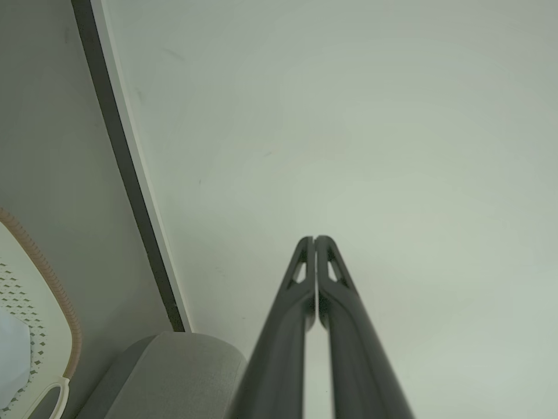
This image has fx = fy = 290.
[request] Estimate the distance from the camera to pixel (410, 80). Use metres.
[reply] 0.560 m
[request] between pixel (163, 295) and pixel (273, 253) which is further from camera
[reply] pixel (163, 295)
[request] Is pixel (133, 51) less than 2 m from the camera? Write 1 for yes and 0 for no.
[reply] 1
